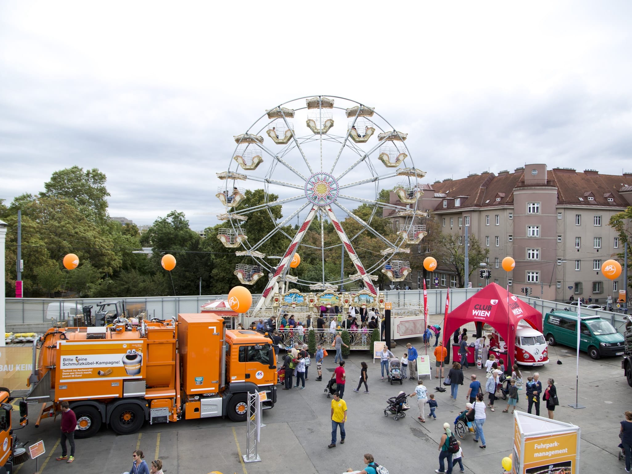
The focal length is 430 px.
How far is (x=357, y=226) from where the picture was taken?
52567 millimetres

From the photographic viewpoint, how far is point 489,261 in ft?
156

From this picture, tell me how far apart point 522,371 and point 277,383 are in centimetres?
1008

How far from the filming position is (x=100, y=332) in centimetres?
1206

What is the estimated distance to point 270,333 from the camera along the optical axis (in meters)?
20.6

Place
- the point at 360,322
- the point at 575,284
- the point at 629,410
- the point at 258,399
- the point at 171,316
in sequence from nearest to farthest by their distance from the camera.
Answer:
the point at 258,399, the point at 629,410, the point at 360,322, the point at 171,316, the point at 575,284

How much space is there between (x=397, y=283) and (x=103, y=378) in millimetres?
40439

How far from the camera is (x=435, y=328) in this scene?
22448 mm

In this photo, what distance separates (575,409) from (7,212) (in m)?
44.4

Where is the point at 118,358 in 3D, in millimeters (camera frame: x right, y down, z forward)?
(-5234, 3211, 11457)

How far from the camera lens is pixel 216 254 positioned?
40.8m

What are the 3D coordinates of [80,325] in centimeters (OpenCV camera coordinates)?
(-1295, 487, 2369)

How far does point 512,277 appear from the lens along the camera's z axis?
4432 centimetres

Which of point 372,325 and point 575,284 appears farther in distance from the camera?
point 575,284

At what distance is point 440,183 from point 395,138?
42.7 metres

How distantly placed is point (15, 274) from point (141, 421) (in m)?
28.0

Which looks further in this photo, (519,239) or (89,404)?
(519,239)

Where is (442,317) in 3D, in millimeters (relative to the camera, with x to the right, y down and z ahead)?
(9207, 5852, 31641)

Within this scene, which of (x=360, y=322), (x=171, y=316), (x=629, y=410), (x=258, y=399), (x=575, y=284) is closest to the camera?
(x=258, y=399)

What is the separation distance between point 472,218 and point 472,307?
34024mm

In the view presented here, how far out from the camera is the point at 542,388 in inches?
595

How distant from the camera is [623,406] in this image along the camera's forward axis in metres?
14.0
